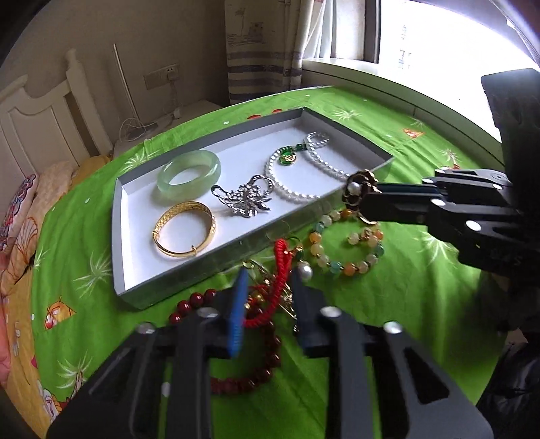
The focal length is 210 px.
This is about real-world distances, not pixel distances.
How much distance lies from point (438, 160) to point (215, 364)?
389mm

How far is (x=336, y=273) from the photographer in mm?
147

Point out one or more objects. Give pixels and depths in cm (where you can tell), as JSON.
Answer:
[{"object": "red knotted cord charm", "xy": [280, 270]}, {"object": "grey tray", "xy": [189, 270], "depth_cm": 13.4}, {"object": "pearl", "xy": [356, 190], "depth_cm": 12.8}, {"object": "pastel bead bracelet", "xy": [348, 250]}, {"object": "dark red bead bracelet", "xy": [243, 382]}]

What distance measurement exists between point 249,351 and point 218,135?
0.812ft

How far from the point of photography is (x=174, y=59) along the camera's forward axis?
67.3 centimetres

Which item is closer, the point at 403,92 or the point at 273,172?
the point at 273,172

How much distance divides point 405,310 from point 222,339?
13.8 cm

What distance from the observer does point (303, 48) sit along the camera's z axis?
1.488 feet

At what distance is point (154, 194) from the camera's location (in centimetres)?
22.0

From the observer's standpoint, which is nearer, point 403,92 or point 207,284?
point 207,284

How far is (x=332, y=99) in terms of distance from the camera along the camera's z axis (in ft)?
1.313

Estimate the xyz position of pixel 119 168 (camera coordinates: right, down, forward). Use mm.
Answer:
(-247, -88, 272)

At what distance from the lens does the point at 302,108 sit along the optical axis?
28.5cm

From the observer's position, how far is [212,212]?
19.4cm

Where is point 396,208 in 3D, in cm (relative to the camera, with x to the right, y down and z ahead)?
(7.2, -0.8, 10.3)

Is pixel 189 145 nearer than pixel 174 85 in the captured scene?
Yes

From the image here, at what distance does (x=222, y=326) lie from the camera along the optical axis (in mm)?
71

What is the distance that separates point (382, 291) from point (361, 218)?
7.2cm
